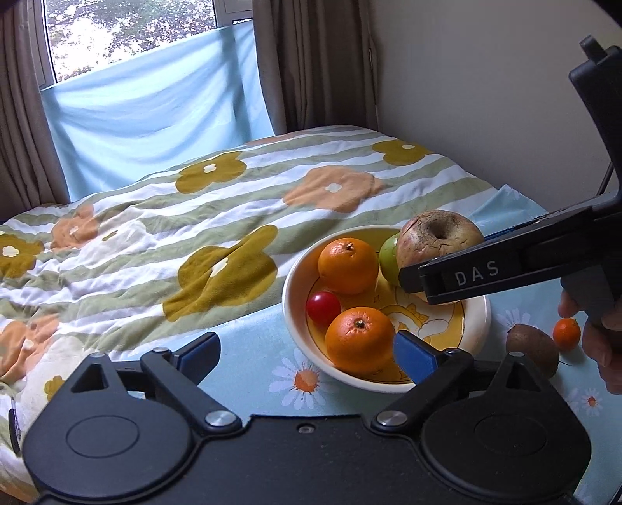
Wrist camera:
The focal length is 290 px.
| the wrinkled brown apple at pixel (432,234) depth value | 19.1cm |
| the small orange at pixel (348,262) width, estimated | 6.0cm |
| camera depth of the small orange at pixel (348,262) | 27.1cm |
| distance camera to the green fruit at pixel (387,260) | 27.9cm |
